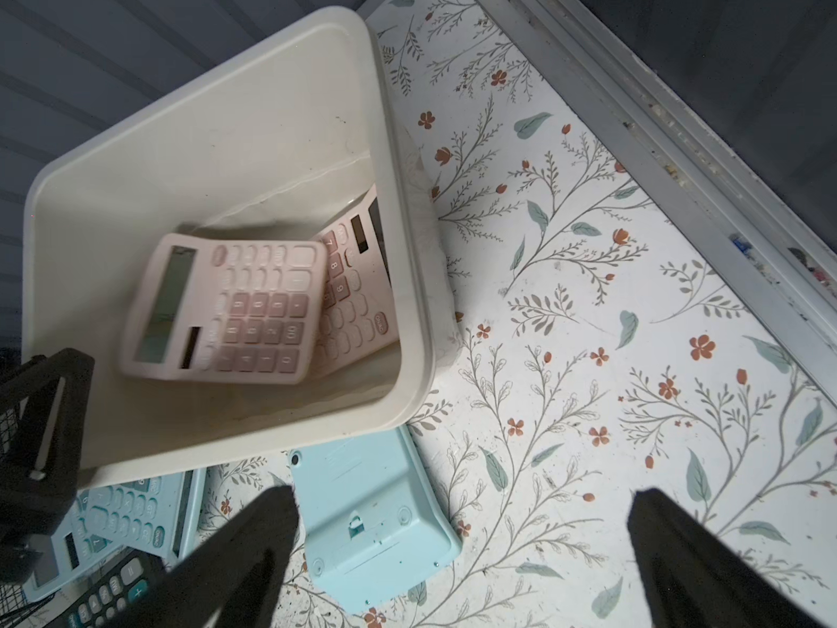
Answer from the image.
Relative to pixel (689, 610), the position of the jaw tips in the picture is higher.
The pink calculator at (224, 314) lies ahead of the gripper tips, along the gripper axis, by 20.7 cm.
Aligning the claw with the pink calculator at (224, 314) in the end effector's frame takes 21.0 cm to the left and 5.8 cm down.
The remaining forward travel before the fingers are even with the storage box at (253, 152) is 23.0 cm.
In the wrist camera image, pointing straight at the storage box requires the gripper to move up.
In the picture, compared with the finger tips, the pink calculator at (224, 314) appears higher.
